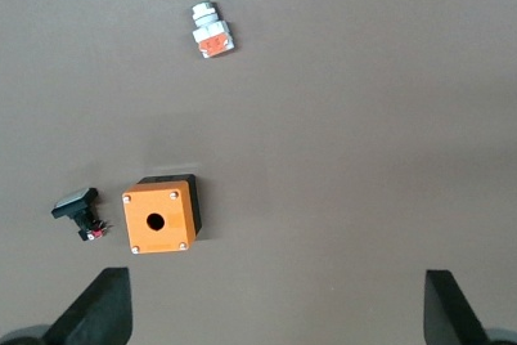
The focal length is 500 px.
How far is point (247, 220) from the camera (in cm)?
65.3
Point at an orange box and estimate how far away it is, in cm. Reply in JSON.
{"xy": [163, 219], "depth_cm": 59.4}
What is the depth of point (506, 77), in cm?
60.9
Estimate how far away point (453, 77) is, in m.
0.612
